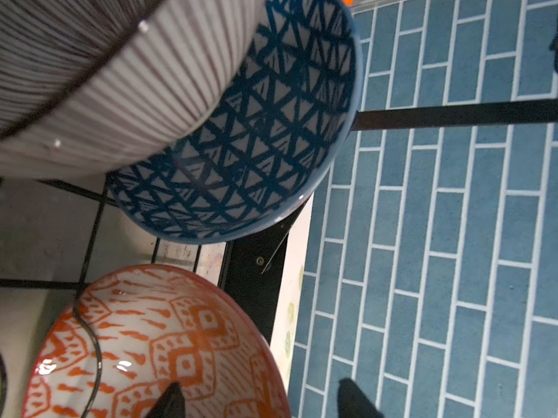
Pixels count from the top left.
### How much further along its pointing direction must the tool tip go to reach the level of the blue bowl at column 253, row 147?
9.9 cm.

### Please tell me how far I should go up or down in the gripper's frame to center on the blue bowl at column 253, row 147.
Up: 5.8 cm.

